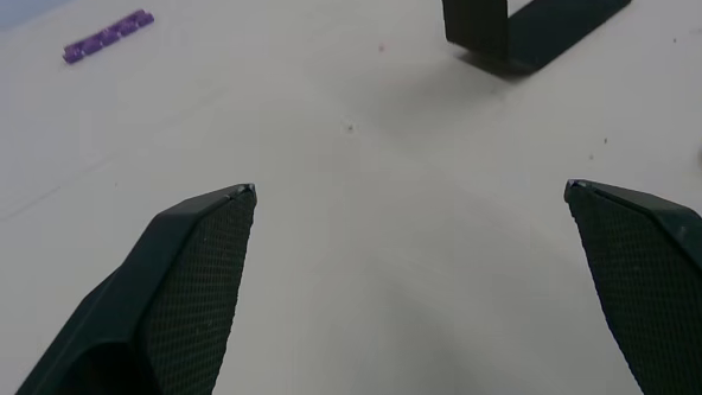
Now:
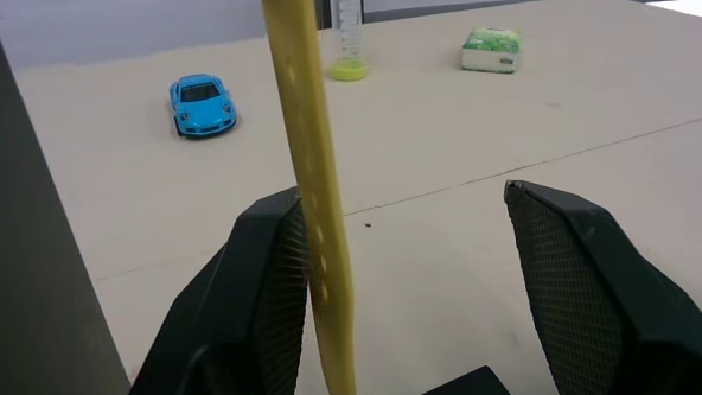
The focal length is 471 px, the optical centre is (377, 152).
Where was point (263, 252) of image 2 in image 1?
on the gripper
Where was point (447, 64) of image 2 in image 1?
out of view
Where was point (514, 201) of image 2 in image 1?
on the gripper
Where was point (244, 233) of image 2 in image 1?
on the gripper
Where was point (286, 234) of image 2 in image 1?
on the gripper
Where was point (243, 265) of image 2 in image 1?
on the gripper
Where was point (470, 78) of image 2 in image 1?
out of view
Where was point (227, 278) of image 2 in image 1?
on the gripper
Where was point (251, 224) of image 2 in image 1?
on the gripper
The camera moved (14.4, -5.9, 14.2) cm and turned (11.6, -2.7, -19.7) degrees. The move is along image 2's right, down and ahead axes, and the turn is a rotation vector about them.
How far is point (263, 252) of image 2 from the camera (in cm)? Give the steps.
Same point in image 1: it moves with the camera, so can't triangulate
Depth by eye ≈ 6.6 cm
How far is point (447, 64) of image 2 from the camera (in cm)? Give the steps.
Same point in image 1: out of view, so can't triangulate
Depth by eye ≈ 51.5 cm
